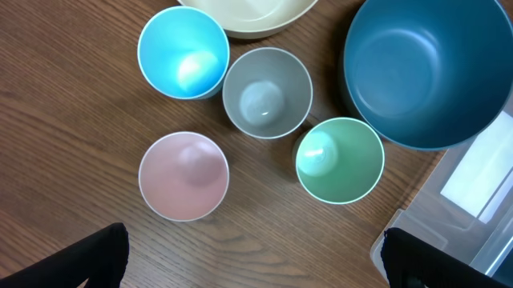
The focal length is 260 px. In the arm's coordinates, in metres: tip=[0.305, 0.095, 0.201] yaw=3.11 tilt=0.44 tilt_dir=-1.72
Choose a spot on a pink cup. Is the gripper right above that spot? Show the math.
Pink cup: at (184, 173)
Where the gripper would land: (247, 169)
Offset right in the image: about -0.071 m
Offset up in the image: about -0.003 m
Image right, in the arm's axes = (cos(yaw), sin(yaw)) = (cos(3.11), sin(3.11)) = (-1.000, 0.032)
Image up, in the arm's axes = (-sin(yaw), cos(yaw)) = (-0.032, -1.000)
Move = offset right * image right + offset up * image up = -0.071 * (-1.000, 0.032) + (-0.003) * (-0.032, -1.000) = (0.071, 0.001) m
Target = tip + move = (0.305, 0.095) + (0.071, 0.001) = (0.376, 0.096) m
Length of the move = sqrt(0.071^2 + 0.001^2) = 0.071 m
Lined up (within 0.02 m)? 0.071 >= 0.02, so no
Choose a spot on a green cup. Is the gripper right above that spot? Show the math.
Green cup: at (339, 152)
Where the gripper would land: (247, 169)
Offset right in the image: about 0.107 m
Offset up in the image: about 0.021 m
Image right, in the arm's axes = (cos(yaw), sin(yaw)) = (cos(3.11), sin(3.11)) = (-1.000, 0.032)
Image up, in the arm's axes = (-sin(yaw), cos(yaw)) = (-0.032, -1.000)
Move = offset right * image right + offset up * image up = 0.107 * (-1.000, 0.032) + 0.021 * (-0.032, -1.000) = (-0.108, -0.018) m
Target = tip + move = (0.305, 0.095) + (-0.108, -0.018) = (0.197, 0.077) m
Length of the move = sqrt((-0.108)^2 + (-0.018)^2) = 0.109 m
Lined up (within 0.02 m)? 0.109 >= 0.02, so no
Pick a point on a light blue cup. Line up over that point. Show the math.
Light blue cup: at (182, 47)
Where the gripper would land: (247, 169)
Offset right in the image: about -0.071 m
Offset up in the image: about 0.134 m
Image right, in the arm's axes = (cos(yaw), sin(yaw)) = (cos(3.11), sin(3.11)) = (-1.000, 0.032)
Image up, in the arm's axes = (-sin(yaw), cos(yaw)) = (-0.032, -1.000)
Move = offset right * image right + offset up * image up = -0.071 * (-1.000, 0.032) + 0.134 * (-0.032, -1.000) = (0.067, -0.136) m
Target = tip + move = (0.305, 0.095) + (0.067, -0.136) = (0.372, -0.041) m
Length of the move = sqrt(0.067^2 + (-0.136)^2) = 0.152 m
Already lined up (within 0.02 m)? 0.152 >= 0.02, so no
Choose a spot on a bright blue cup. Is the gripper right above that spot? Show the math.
Bright blue cup: at (428, 53)
Where the gripper would land: (247, 169)
Offset right in the image: about 0.214 m
Offset up in the image: about 0.140 m
Image right, in the arm's axes = (cos(yaw), sin(yaw)) = (cos(3.11), sin(3.11)) = (-1.000, 0.032)
Image up, in the arm's axes = (-sin(yaw), cos(yaw)) = (-0.032, -1.000)
Move = offset right * image right + offset up * image up = 0.214 * (-1.000, 0.032) + 0.140 * (-0.032, -1.000) = (-0.218, -0.133) m
Target = tip + move = (0.305, 0.095) + (-0.218, -0.133) = (0.087, -0.038) m
Length of the move = sqrt((-0.218)^2 + (-0.133)^2) = 0.255 m
Lined up (within 0.02 m)? 0.255 >= 0.02, so no
